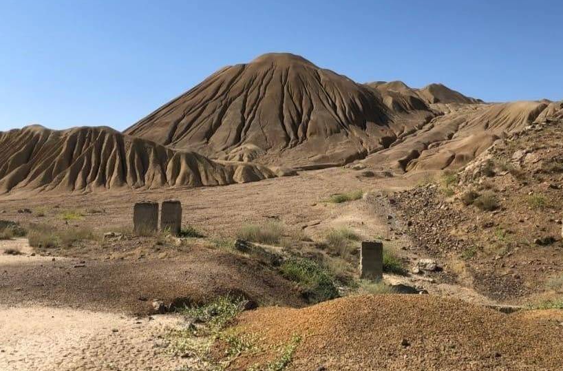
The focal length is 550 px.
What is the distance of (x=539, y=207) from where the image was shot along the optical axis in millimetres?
16390

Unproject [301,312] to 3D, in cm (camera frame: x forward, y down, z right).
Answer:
(618, 143, 23)

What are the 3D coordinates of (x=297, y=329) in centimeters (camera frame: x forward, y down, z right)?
(561, 146, 16)

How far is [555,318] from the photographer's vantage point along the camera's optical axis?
5.82 metres

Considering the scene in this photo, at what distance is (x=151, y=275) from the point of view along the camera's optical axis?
929 cm

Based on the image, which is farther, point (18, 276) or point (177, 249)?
point (177, 249)

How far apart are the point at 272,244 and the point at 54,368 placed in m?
10.5

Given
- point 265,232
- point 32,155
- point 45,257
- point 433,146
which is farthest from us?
point 433,146

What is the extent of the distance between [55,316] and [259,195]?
24475 millimetres

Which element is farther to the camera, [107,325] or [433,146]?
[433,146]

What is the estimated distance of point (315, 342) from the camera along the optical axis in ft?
17.0

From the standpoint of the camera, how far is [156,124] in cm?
7082

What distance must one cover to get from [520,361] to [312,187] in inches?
1184

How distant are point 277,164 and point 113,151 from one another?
1902 centimetres

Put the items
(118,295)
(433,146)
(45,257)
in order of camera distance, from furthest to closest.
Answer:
(433,146) > (45,257) > (118,295)

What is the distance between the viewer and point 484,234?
643 inches

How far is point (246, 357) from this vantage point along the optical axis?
17.6ft

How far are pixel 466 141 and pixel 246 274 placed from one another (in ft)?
140

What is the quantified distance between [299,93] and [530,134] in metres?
55.5

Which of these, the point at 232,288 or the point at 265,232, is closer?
the point at 232,288

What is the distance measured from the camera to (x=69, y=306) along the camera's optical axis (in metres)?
7.73

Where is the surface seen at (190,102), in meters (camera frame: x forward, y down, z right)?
(75.17, -11.28, -12.45)

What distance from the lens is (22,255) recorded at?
38.8 feet
